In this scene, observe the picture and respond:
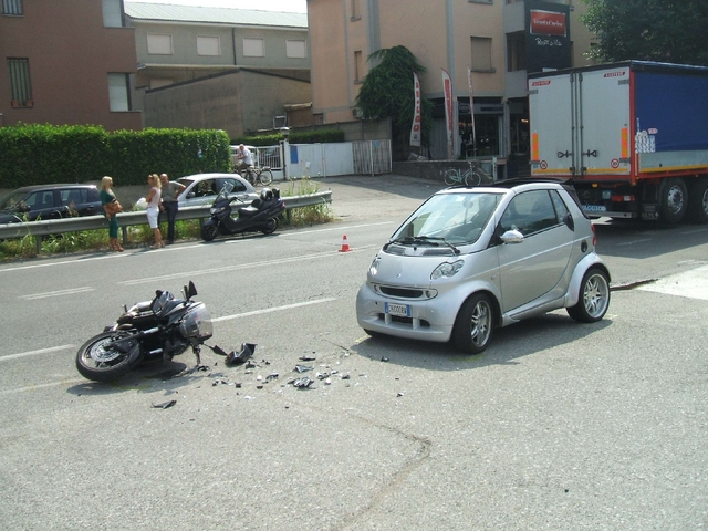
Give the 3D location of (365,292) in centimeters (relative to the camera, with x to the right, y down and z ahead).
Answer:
(12, 29, 838)

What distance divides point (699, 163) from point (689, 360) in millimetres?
12602

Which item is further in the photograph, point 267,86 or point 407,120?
point 267,86

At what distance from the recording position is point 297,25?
2174 inches

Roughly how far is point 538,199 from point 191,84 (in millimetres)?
38700

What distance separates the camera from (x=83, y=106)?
30.0m

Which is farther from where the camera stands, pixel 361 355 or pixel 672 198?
pixel 672 198

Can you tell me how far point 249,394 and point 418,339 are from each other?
1944mm

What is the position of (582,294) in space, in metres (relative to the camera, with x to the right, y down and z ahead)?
(2.61, 0.33, 8.93)

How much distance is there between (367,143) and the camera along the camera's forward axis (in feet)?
120

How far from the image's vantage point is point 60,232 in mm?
17531

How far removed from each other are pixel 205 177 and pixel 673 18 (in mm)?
19413

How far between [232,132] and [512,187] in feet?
118

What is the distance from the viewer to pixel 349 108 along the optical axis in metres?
41.5

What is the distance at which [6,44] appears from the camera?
92.7 feet

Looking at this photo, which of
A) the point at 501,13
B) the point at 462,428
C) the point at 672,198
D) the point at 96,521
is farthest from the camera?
the point at 501,13

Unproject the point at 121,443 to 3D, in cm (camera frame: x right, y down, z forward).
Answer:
(-169, 129, 569)

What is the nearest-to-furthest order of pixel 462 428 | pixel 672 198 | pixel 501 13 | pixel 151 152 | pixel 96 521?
pixel 96 521, pixel 462 428, pixel 672 198, pixel 151 152, pixel 501 13

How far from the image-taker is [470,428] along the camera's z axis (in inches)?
225

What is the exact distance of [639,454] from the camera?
16.8 feet

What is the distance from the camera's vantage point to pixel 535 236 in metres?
8.64

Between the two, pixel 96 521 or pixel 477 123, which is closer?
pixel 96 521

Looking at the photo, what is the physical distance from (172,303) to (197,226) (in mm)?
12426
